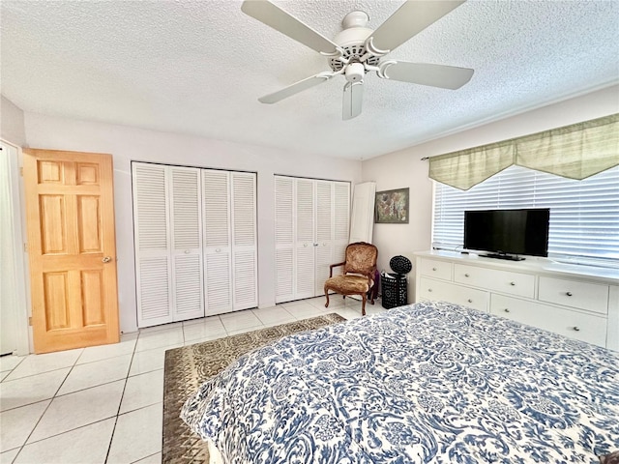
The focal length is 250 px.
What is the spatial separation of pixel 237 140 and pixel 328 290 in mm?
2611

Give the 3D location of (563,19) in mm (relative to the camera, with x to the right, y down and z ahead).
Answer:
(1407, -1176, 1376)

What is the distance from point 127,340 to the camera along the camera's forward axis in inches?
110

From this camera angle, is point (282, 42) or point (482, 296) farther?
point (482, 296)

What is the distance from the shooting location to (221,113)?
251 centimetres

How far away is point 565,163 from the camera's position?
227 centimetres

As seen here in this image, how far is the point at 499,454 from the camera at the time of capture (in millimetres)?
677

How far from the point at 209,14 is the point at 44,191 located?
2.51 metres

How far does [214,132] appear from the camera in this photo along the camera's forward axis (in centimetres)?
309

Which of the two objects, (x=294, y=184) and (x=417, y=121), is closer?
(x=417, y=121)

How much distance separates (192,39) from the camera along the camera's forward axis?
148 cm

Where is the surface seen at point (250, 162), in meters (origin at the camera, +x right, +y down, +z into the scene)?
(-0.86, -1.00, 3.58)

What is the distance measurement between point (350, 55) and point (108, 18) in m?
1.31

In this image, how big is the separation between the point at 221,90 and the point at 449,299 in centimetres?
308

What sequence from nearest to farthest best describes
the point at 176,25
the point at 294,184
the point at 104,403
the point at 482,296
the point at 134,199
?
the point at 176,25 < the point at 104,403 < the point at 482,296 < the point at 134,199 < the point at 294,184

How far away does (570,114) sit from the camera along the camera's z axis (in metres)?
2.25

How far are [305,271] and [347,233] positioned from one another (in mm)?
1080

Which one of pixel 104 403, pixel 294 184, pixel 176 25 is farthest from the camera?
pixel 294 184

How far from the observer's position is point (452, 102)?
2338 mm

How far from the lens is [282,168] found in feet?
12.6

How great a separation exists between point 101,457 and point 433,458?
6.00 ft

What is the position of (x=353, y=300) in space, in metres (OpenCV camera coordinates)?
(0.73, 1.14, 4.14)
